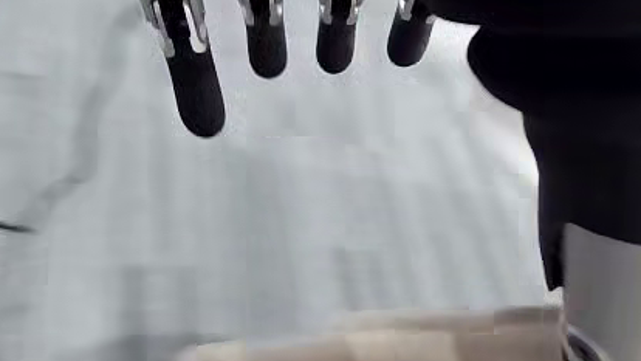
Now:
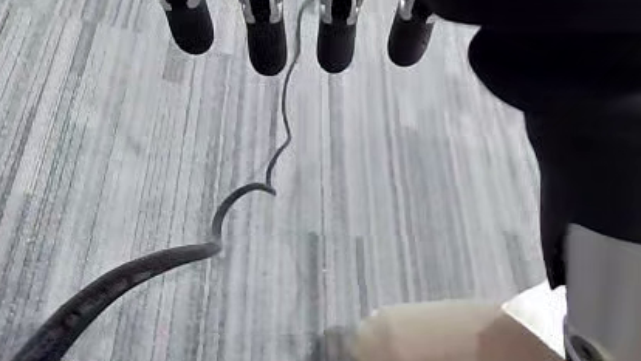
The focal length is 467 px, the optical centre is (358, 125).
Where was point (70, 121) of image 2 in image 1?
out of view
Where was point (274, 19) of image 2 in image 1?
on the gripper
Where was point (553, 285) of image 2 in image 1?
on the gripper
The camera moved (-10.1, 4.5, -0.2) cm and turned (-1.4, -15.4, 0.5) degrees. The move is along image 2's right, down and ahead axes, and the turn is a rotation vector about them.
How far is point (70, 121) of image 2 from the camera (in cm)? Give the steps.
Match in image 1: out of view, so can't triangulate
Depth ≈ 61.0 cm
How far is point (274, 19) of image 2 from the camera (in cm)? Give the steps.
Match in image 1: it moves with the camera, so can't triangulate
Depth ≈ 17.1 cm
